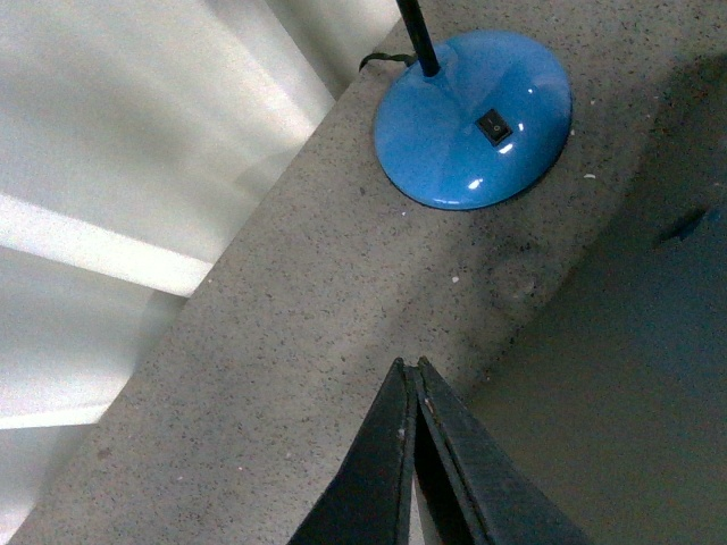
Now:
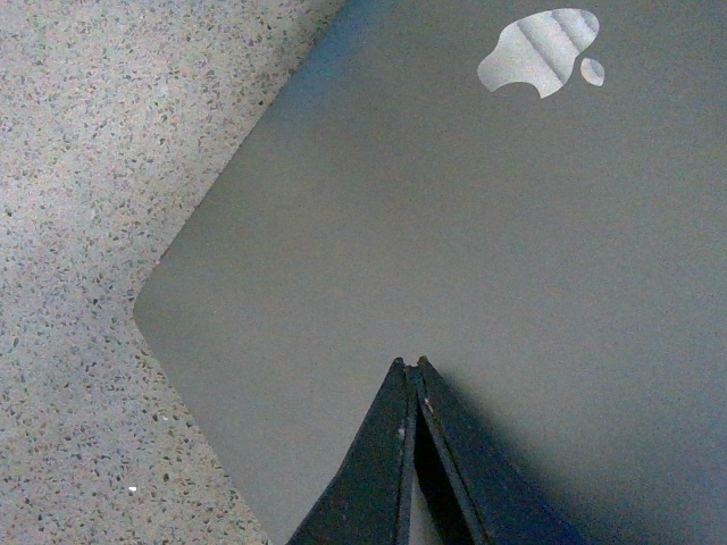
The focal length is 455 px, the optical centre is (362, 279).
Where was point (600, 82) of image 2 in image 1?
out of view
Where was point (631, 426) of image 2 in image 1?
out of view
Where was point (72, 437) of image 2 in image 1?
hidden
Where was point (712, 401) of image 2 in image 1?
out of view
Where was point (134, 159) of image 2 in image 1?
[435, 329]
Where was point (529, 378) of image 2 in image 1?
out of view
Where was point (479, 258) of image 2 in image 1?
out of view
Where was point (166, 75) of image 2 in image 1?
[457, 269]
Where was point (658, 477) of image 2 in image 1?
out of view
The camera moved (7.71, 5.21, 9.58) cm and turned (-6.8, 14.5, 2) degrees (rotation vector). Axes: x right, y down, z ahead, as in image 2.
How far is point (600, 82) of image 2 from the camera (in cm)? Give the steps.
Same point in image 1: out of view, so can't triangulate
Estimated depth ≈ 9.4 cm
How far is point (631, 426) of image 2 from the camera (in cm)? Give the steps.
Same point in image 1: out of view, so can't triangulate
Estimated depth ≈ 8.1 cm
